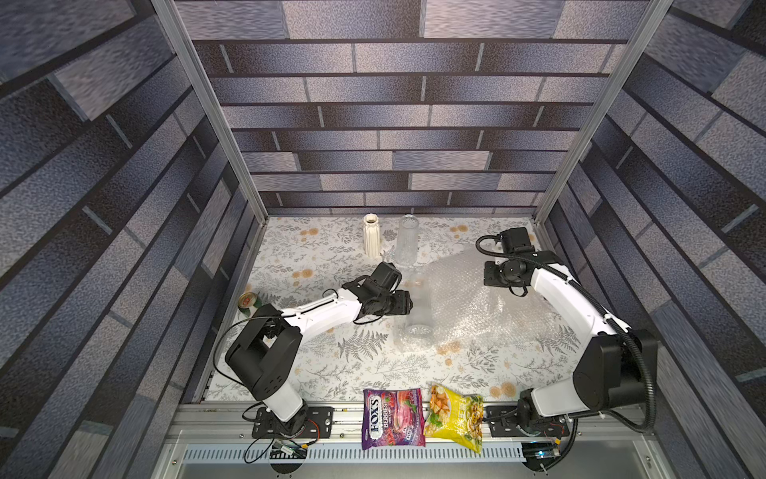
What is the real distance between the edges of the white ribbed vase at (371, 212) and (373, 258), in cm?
18.4
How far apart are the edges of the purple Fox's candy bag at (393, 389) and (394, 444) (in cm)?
12.2
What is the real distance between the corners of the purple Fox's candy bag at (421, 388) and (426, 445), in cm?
12.9
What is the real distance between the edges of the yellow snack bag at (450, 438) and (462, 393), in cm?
10.7
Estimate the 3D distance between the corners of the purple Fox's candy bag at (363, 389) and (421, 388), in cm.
15.8
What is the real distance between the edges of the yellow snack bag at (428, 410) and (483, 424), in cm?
14.0
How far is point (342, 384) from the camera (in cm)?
81.8
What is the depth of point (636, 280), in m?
0.78
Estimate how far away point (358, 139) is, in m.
1.01
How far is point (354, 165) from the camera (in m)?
1.09
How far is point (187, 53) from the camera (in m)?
0.77
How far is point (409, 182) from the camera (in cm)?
115.4
